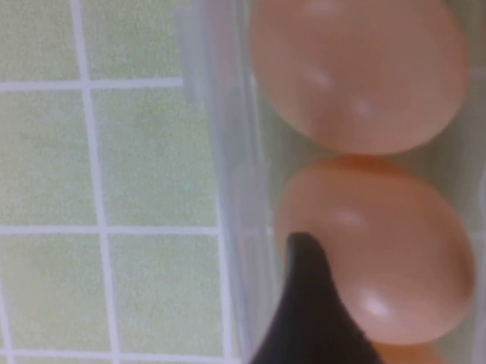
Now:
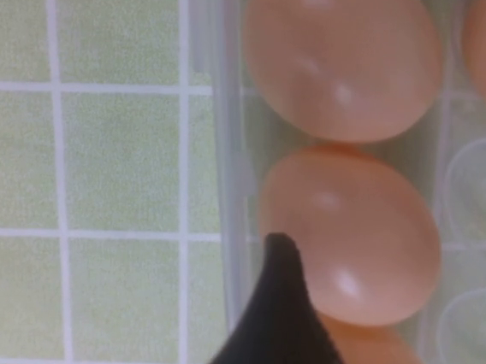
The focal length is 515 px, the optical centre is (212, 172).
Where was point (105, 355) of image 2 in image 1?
[150, 347]
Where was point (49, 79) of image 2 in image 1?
[78, 77]
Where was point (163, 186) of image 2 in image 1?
[199, 181]
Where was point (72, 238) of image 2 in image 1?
[111, 234]
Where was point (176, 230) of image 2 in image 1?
[214, 224]
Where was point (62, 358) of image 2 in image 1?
[109, 350]
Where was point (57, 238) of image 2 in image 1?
[97, 234]
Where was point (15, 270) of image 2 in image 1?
[59, 266]
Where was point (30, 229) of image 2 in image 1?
[70, 226]
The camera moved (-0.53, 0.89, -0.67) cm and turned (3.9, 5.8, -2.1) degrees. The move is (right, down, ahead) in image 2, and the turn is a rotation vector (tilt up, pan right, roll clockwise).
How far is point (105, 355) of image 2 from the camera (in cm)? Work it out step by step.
In image 1: (150, 347)
Lens distortion: small
Without the rotation = (150, 347) rotated by (-3.9, -5.8, 2.1) degrees = (87, 387)
Parallax in y = 387 - 355 = 32 px
Pixels from centre = 387 - 172 = 215 px
Depth = (focal length · move down - pixels from centre · move ahead) / parallax = (515 · 0.89 - 215 · (-0.67)) / 32 = (458.35 - (-144.05)) / 32 = 602.4 / 32 = 18.8 cm
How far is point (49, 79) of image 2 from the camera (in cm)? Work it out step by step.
In image 1: (78, 77)
Lens distortion: small
Without the rotation = (78, 77) rotated by (-3.9, -5.8, 2.1) degrees = (25, 105)
Parallax in y = 105 - 79 = 26 px
Pixels from centre = 105 - 172 = -67 px
Depth = (focal length · move down - pixels from centre · move ahead) / parallax = (515 · 0.89 - (-67) · (-0.67)) / 26 = (458.35 - 44.89) / 26 = 413.46 / 26 = 15.9 cm
